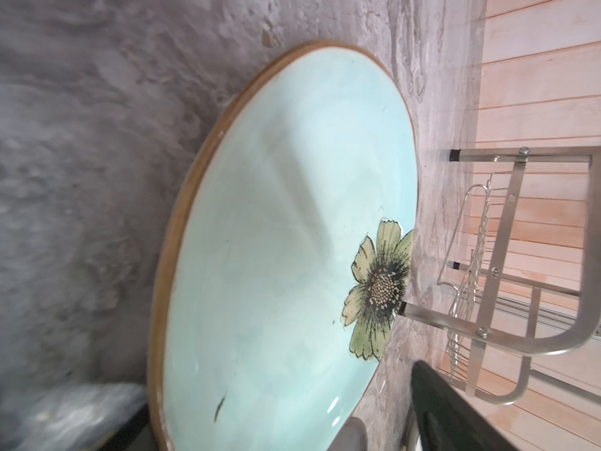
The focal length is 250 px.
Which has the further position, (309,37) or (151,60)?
(309,37)

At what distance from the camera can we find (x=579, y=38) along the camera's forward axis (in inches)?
14.66

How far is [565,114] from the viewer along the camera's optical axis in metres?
0.437

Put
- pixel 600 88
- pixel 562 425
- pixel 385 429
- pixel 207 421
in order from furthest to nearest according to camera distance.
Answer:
pixel 562 425 → pixel 600 88 → pixel 385 429 → pixel 207 421

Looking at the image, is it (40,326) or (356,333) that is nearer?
(40,326)

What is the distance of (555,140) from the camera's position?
0.469 meters

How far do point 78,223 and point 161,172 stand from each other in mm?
23

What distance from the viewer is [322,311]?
0.481ft

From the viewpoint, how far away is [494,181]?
0.577 metres

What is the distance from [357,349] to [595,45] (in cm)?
54.3

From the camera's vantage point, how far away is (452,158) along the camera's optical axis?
0.359 meters

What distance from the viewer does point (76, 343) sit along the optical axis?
0.066 meters

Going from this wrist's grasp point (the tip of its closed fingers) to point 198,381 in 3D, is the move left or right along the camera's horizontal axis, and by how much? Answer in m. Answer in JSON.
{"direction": "left", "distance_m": 0.034}

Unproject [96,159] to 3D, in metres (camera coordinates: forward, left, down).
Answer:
(0.064, 0.051, -0.015)

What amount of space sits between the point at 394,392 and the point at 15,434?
15.52 inches

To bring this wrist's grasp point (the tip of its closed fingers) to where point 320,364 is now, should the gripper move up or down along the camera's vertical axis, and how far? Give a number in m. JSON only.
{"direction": "down", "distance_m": 0.026}

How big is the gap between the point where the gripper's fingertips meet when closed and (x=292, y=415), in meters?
0.060

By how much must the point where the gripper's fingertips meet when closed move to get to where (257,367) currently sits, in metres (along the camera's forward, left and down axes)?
(0.020, 0.020, 0.007)

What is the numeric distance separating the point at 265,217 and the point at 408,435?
1.840 feet

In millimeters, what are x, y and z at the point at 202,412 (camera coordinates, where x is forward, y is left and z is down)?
(86, 34, 61)

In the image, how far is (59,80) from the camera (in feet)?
0.188

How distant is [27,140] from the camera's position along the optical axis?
55mm

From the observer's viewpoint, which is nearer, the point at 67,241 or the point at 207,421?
the point at 67,241

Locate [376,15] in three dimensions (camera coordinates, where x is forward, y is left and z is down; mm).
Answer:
(153, -45, -117)

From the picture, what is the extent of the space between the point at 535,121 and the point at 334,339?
0.568m

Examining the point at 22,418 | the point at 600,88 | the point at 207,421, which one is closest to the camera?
the point at 22,418

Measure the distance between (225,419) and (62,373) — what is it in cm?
5.8
